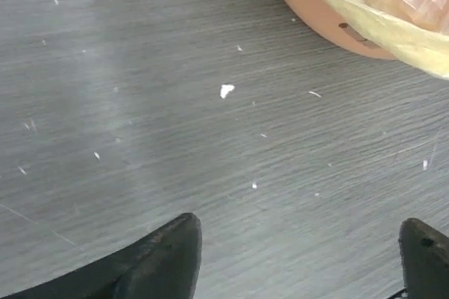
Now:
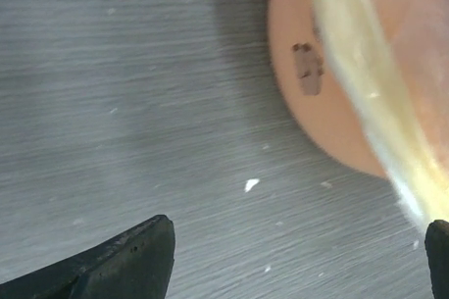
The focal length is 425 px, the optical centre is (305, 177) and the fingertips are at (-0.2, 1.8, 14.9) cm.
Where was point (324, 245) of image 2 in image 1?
[318, 162]
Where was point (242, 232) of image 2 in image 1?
[221, 144]
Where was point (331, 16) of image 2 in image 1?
out of view
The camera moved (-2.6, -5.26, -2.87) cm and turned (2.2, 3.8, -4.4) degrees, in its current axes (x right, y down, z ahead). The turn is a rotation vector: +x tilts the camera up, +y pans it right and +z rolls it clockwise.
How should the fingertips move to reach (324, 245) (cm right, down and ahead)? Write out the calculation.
In image 1: (318, 162)
Lens distortion: small
With the camera's turn undone = (318, 162) rotated by (-2.2, -3.8, 4.4) degrees = (290, 178)
Disparity in y = 178 − 245 = -67 px
Pixels from centre = 178 − 177 = 1 px
Depth = (focal length × move down − pixels from centre × move ahead) ÷ disparity = (425 × (-5.26) − 1 × (-2.87)) ÷ (-67) = (-2235.5 − (-2.87)) ÷ (-67) = -2232.63 ÷ (-67) = 33.3 cm
Right of the camera = (x − centre x) × depth ÷ focal length = (324 − 305) × 33.3 ÷ 425 = 1.5 cm
Down from the camera = (y − centre y) × depth ÷ focal length = (245 − 177) × 33.3 ÷ 425 = 5.3 cm
Offset = (right, down, depth) − fingertips = (1.5, 5.3, 33.3) − (-0.2, 1.8, 14.9) = (1.7, 3.5, 18.4) cm
If I closed now, would that point be between the fingertips? no
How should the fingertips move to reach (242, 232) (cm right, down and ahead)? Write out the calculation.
In image 1: (221, 144)
Lens distortion: small
With the camera's turn undone = (221, 144) rotated by (-2.2, -3.8, 4.4) degrees = (194, 152)
Disparity in y = 152 − 232 = -80 px
Pixels from centre = 152 − 177 = -25 px
Depth = (focal length × move down − pixels from centre × move ahead) ÷ disparity = (425 × (-5.26) − (-25) × (-2.87)) ÷ (-80) = (-2235.5 − 71.75) ÷ (-80) = -2307.25 ÷ (-80) = 28.8 cm
Right of the camera = (x − centre x) × depth ÷ focal length = (242 − 305) × 28.8 ÷ 425 = -4.3 cm
Down from the camera = (y − centre y) × depth ÷ focal length = (232 − 177) × 28.8 ÷ 425 = 3.7 cm
Offset = (right, down, depth) − fingertips = (-4.3, 3.7, 28.8) − (-0.2, 1.8, 14.9) = (-4.1, 1.9, 13.9) cm
If I closed now, would that point be between the fingertips? no
